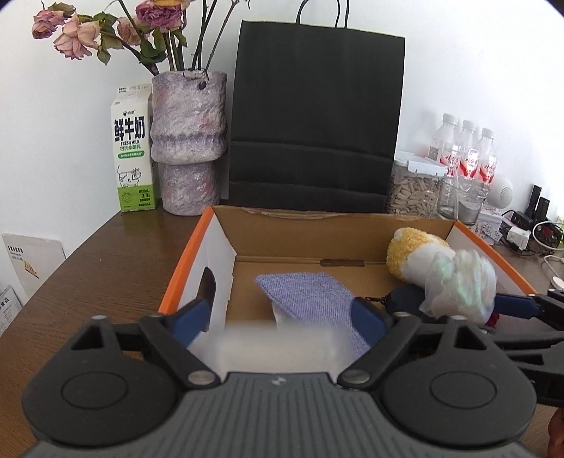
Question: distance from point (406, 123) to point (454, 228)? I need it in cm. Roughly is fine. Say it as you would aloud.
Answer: twenty-six centimetres

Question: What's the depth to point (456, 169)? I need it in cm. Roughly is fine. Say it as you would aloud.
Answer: forty-four centimetres

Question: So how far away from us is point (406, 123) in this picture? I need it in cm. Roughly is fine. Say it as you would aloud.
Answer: forty-five centimetres

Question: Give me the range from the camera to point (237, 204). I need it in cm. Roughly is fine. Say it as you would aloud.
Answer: forty-two centimetres

